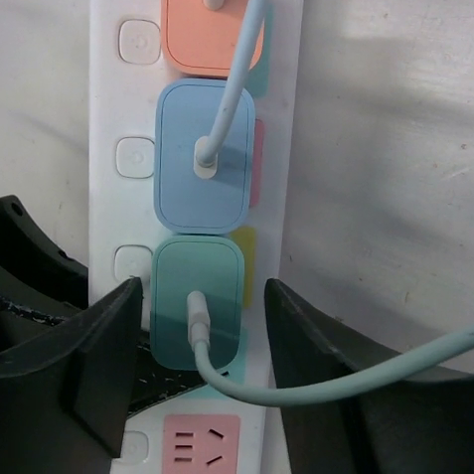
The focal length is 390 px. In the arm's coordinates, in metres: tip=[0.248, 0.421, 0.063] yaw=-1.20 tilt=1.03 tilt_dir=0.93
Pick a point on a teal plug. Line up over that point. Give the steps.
Teal plug: pixel (197, 300)
Spot straight below the gripper: (203, 288)
Error right in the picture ≈ 0.009 m
Error up in the picture ≈ -0.001 m
Picture right, in the arm's axes = (cos(yaw), sin(yaw)) = (cos(-1.20), sin(-1.20)) = (0.362, -0.932)
Picture up, in the arm's axes = (-sin(yaw), cos(yaw)) = (0.932, 0.362)
Move = error right × picture right + error up × picture up = 0.009 × (0.362, -0.932) + (-0.001) × (0.932, 0.362) = (0.002, -0.009) m
Goal = tip + move = (0.248, 0.421) + (0.002, -0.009) = (0.250, 0.412) m
Length of the move = √(0.002² + (-0.009)²) = 0.009 m
Lined up already (within 0.02 m)? 0.009 < 0.02, so yes
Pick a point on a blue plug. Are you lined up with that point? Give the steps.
Blue plug: pixel (204, 157)
Spot straight below the gripper: (203, 288)
Error right in the picture ≈ 0.012 m
Error up in the picture ≈ 0.047 m
Picture right, in the arm's axes = (cos(yaw), sin(yaw)) = (cos(-1.20), sin(-1.20)) = (0.362, -0.932)
Picture up, in the arm's axes = (-sin(yaw), cos(yaw)) = (0.932, 0.362)
Move = error right × picture right + error up × picture up = 0.012 × (0.362, -0.932) + 0.047 × (0.932, 0.362) = (0.048, 0.006) m
Goal = tip + move = (0.248, 0.421) + (0.048, 0.006) = (0.296, 0.427) m
Length of the move = √(0.048² + 0.006²) = 0.048 m
Lined up (within 0.02 m)? 0.048 ≥ 0.02, so no
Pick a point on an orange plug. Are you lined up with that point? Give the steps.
Orange plug: pixel (209, 33)
Spot straight below the gripper: (203, 288)
Error right in the picture ≈ 0.010 m
Error up in the picture ≈ 0.089 m
Picture right, in the arm's axes = (cos(yaw), sin(yaw)) = (cos(-1.20), sin(-1.20)) = (0.362, -0.932)
Picture up, in the arm's axes = (-sin(yaw), cos(yaw)) = (0.932, 0.362)
Move = error right × picture right + error up × picture up = 0.010 × (0.362, -0.932) + 0.089 × (0.932, 0.362) = (0.087, 0.023) m
Goal = tip + move = (0.248, 0.421) + (0.087, 0.023) = (0.335, 0.444) m
Length of the move = √(0.087² + 0.023²) = 0.090 m
Lined up (within 0.02 m)? 0.090 ≥ 0.02, so no
